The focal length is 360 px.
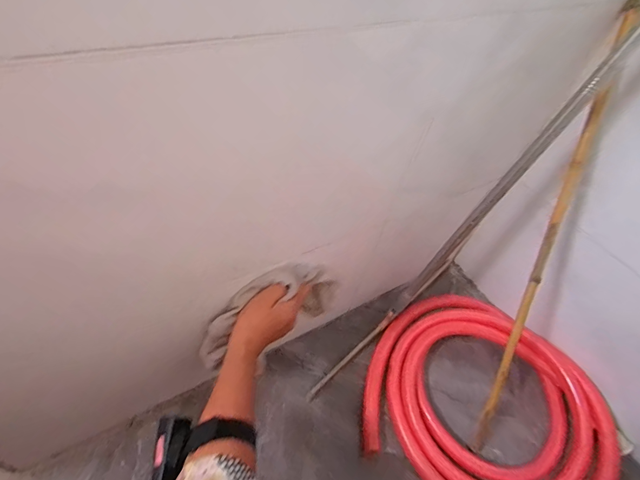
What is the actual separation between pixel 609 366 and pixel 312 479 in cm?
64.1

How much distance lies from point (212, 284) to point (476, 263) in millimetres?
621

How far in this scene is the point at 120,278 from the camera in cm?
36.7

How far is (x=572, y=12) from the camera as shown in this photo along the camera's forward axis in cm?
45.3

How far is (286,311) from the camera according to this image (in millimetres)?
489

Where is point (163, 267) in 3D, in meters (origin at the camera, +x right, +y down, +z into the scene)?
(-0.174, 0.030, 0.386)

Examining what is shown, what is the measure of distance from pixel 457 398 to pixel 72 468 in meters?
0.660

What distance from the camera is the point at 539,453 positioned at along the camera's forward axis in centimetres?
69.4

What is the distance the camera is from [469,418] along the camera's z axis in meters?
0.688

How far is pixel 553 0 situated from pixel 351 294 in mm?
533

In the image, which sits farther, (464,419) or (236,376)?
(464,419)

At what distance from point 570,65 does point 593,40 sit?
0.123 feet

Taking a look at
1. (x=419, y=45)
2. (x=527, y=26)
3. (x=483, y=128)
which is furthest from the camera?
(x=483, y=128)

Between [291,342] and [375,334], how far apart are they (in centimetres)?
16.6

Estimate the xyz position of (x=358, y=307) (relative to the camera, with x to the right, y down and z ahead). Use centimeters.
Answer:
(7.9, 14.2, 79.3)

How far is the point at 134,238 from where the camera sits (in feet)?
1.139

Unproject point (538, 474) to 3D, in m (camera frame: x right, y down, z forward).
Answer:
(0.366, 0.397, 0.677)

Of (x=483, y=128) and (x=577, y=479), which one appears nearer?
(x=483, y=128)

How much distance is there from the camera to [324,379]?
673mm

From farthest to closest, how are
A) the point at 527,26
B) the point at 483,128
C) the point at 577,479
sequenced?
the point at 577,479, the point at 483,128, the point at 527,26

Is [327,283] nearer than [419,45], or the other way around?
[419,45]

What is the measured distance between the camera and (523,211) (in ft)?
2.420

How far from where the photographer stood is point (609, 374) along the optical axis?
2.604 feet
